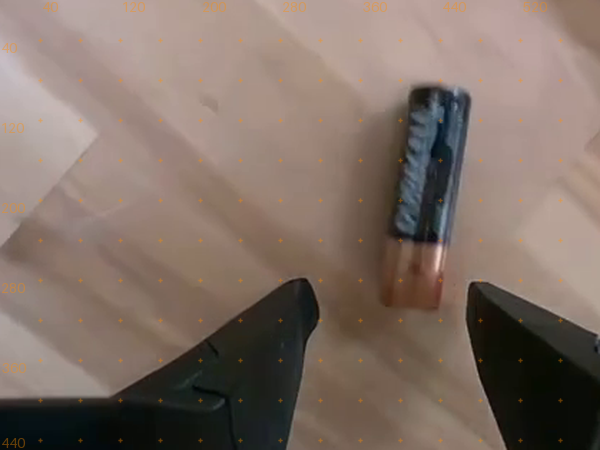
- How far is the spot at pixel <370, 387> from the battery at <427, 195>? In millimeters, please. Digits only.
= 48
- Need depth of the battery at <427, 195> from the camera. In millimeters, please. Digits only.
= 95
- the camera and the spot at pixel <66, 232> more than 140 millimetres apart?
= No.
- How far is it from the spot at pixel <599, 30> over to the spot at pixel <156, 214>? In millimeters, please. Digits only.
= 110
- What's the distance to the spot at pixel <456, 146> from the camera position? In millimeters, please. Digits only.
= 94
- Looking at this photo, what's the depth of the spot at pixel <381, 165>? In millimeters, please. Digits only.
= 105
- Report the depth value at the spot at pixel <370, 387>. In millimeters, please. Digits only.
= 110
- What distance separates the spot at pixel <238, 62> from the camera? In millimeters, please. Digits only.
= 102
